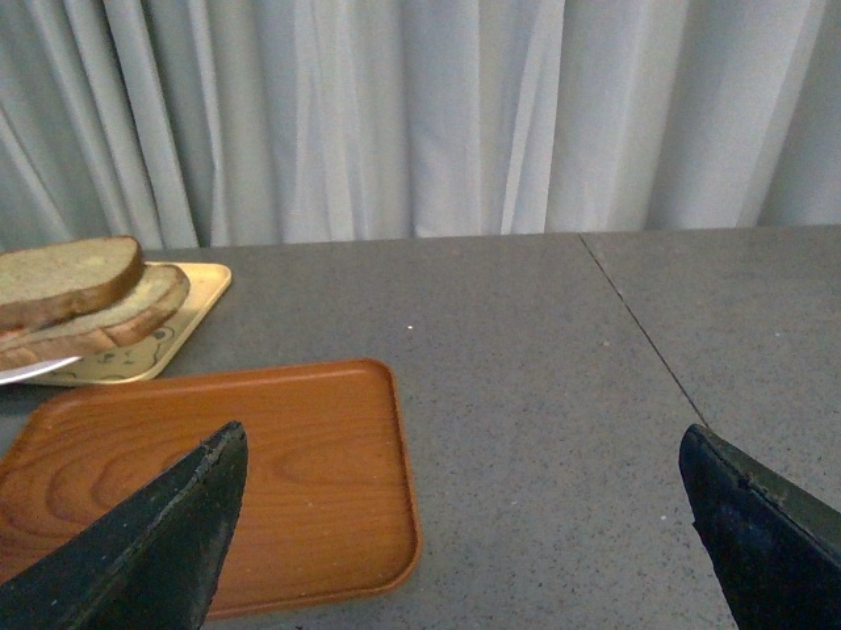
In the wrist camera image, what side-to-side and up-down translation aligns the tool tip with the brown wood-grain tray at (329, 530) in cm? Answer in JSON. Positive means left and up.
=> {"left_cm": 6.9, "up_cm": -22.5}
How much approach distance remains between the fingertips and the brown wood-grain tray at (329, 530) in cm? Answer in JSON.
=> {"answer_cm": 15.4}
